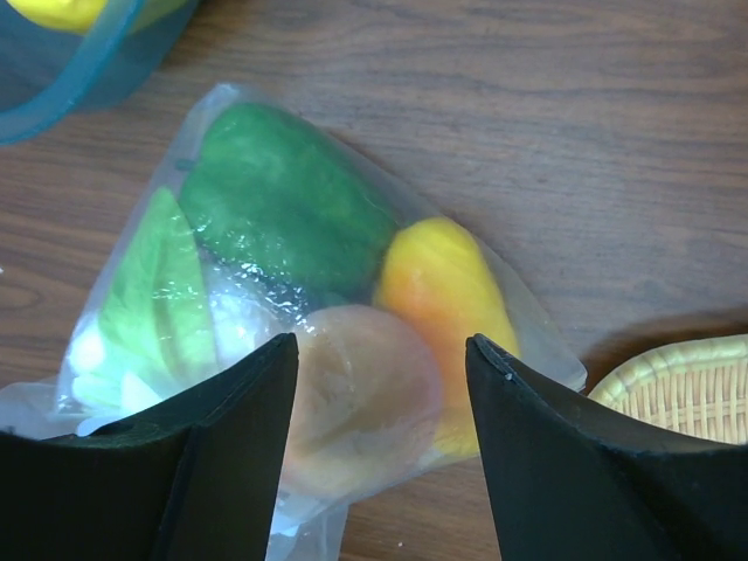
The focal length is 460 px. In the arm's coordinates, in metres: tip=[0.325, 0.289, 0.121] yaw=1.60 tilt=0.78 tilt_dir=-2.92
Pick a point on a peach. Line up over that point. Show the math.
Peach: at (358, 392)
Spot straight below the gripper: (399, 319)
Gap right in the picture ≈ -0.012 m
Gap up in the picture ≈ -0.025 m
Picture right, in the arm's axes = (cos(yaw), sin(yaw)) = (cos(1.60), sin(1.60)) = (-0.029, 1.000)
Picture up, in the arm's axes = (-sin(yaw), cos(yaw)) = (-1.000, -0.029)
Move = gap right * picture right + gap up * picture up = -0.012 * (-0.029, 1.000) + (-0.025) * (-1.000, -0.029) = (0.025, -0.011) m
Target = tip + move = (0.325, 0.289) + (0.025, -0.011) = (0.350, 0.278) m
Length of the move = sqrt(0.025^2 + (-0.011)^2) = 0.027 m
Lined up to begin with (within 0.02 m)? 0.027 >= 0.02, so no
